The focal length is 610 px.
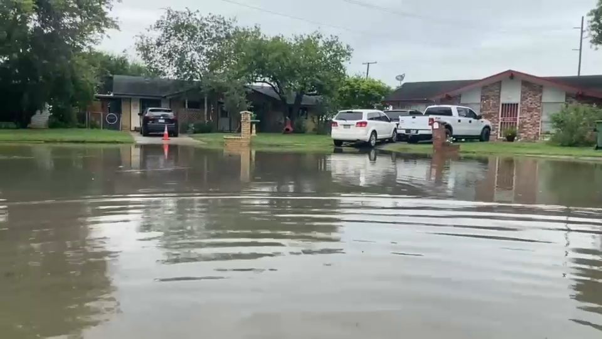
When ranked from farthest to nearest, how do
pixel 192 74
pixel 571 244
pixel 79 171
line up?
pixel 192 74 → pixel 79 171 → pixel 571 244

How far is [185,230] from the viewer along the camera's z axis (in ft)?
23.7

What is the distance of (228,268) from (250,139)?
22.3 metres

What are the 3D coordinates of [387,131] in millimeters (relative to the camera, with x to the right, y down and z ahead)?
(3974, -1736, 27828)

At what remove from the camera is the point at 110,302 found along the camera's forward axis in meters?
4.54

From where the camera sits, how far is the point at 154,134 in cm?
3469

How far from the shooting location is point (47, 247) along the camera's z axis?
625cm

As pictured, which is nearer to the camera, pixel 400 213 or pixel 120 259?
pixel 120 259

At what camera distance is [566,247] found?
22.2 ft

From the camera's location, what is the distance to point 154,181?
11891 mm

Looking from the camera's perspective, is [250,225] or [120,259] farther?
[250,225]

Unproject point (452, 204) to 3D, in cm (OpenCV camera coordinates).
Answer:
(241, 55, 969)

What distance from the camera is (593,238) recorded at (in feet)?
23.9

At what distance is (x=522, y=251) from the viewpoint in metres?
6.48

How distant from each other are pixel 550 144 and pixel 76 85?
85.3ft

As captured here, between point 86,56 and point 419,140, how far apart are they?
20288 millimetres

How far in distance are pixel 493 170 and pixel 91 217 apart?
1163 cm

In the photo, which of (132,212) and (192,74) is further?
(192,74)

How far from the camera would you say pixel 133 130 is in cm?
4275

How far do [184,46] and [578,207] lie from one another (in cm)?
3544

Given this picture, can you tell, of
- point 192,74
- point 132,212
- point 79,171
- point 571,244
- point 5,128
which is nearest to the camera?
point 571,244

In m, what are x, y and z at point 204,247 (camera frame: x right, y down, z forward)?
(-1.02, 0.81, 6.38)

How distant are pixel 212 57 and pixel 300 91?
7.11m
